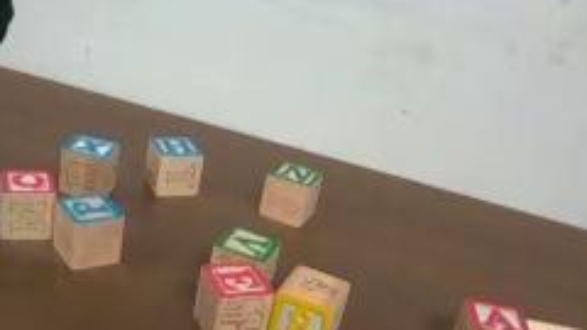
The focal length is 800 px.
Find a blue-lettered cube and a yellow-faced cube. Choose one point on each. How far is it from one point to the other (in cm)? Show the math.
Blue-lettered cube: pixel (89, 223), depth ≈ 43.4 cm
Yellow-faced cube: pixel (314, 297), depth ≈ 40.0 cm
Gap in the image plane ≈ 12.3 cm
Depth gap = 43.4 - 40.0 = 3.4 cm
Total distance = √(gap in the image plane² + depth gap²) = √(12.3² + 3.4²) = 12.8 cm
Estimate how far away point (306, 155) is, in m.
0.633
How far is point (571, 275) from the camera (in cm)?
52.5
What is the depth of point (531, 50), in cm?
55.1
